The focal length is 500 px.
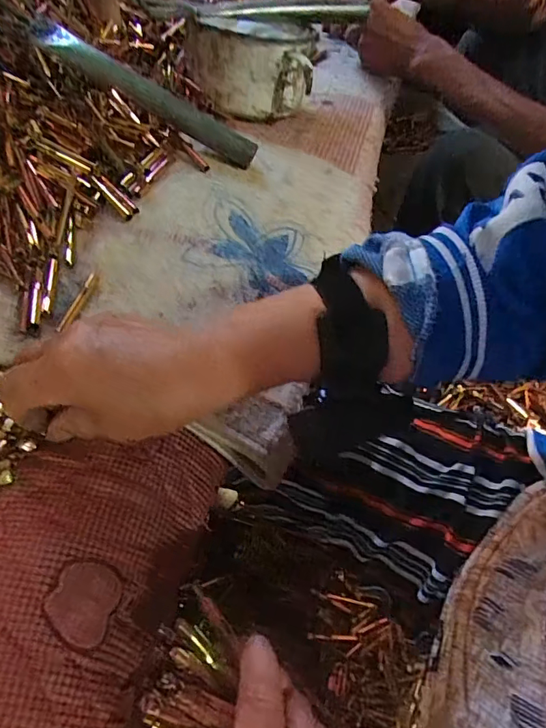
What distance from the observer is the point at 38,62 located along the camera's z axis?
0.462m

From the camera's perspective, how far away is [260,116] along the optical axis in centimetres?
54.5

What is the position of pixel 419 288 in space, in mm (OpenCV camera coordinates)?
(71, -37, 242)

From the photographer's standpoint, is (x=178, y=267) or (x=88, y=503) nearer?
(x=88, y=503)

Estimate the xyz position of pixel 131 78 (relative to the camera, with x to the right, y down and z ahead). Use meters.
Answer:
(-0.123, -0.249, 0.433)

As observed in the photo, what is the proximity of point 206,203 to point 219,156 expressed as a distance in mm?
70

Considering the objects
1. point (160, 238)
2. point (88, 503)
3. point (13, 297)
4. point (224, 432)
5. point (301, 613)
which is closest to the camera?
point (88, 503)

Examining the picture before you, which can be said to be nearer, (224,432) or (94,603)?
(94,603)

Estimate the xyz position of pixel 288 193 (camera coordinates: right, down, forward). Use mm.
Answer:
(14, -158, 459)

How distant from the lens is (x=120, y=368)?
25.2cm

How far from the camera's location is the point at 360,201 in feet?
1.649

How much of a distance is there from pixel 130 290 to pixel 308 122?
12.75 inches

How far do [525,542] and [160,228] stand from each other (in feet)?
1.120

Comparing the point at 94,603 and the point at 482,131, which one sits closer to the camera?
the point at 94,603

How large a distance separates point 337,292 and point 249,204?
203 mm

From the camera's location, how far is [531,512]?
1.068ft

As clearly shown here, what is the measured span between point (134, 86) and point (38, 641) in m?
0.423

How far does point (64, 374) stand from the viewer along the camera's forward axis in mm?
251

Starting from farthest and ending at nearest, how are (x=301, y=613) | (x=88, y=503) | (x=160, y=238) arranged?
(x=301, y=613) → (x=160, y=238) → (x=88, y=503)

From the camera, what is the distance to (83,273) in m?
0.376

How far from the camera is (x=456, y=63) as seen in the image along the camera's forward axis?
61.3 centimetres

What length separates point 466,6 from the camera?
0.780 m

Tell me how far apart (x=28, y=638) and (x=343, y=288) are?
22.8cm
